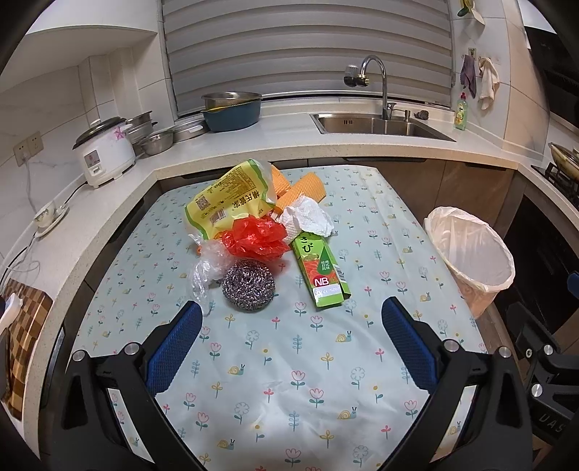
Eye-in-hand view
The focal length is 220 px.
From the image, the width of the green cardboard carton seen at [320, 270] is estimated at 5.3 cm.
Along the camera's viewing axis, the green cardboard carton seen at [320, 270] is 30.8 cm out.
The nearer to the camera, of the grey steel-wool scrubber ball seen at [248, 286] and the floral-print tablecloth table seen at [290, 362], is the floral-print tablecloth table.
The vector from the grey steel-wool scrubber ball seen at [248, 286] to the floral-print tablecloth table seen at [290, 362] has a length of 11.1 cm.
